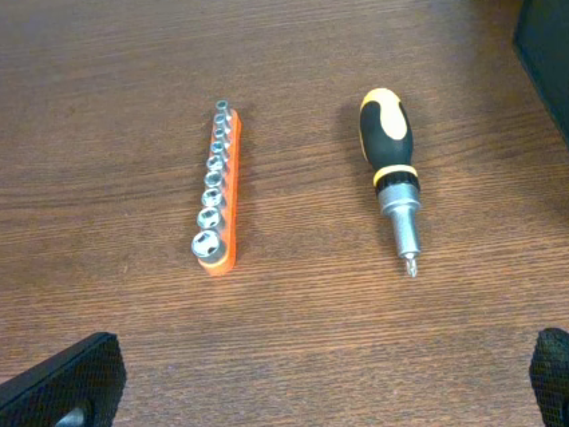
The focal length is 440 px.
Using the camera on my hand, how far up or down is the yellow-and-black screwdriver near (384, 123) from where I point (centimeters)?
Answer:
Up: 0.2 cm
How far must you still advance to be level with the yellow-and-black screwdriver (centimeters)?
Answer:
17.2 cm
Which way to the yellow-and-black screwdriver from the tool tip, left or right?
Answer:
Right
